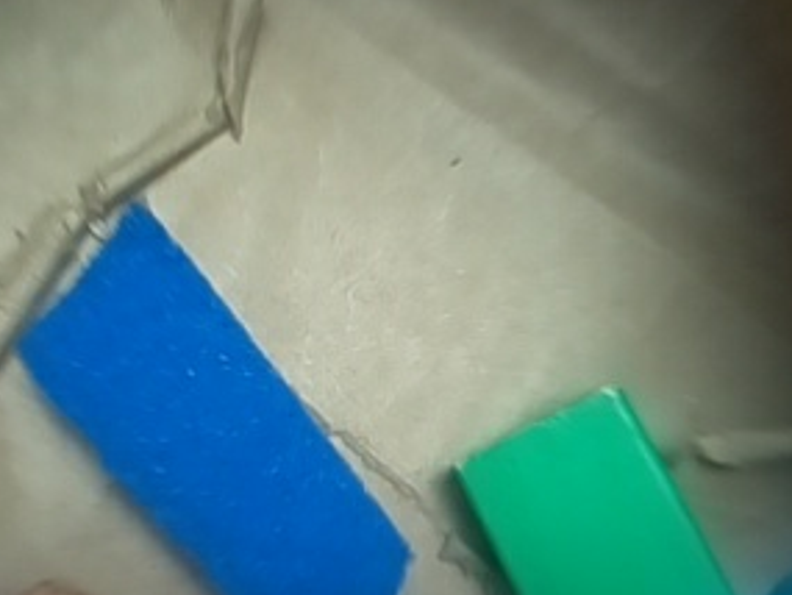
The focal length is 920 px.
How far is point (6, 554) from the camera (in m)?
0.146
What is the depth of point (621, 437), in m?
0.144
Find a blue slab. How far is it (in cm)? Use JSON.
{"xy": [218, 443], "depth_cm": 13.6}
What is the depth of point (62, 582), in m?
0.147
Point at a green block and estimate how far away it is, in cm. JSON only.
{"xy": [609, 582], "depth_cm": 14.1}
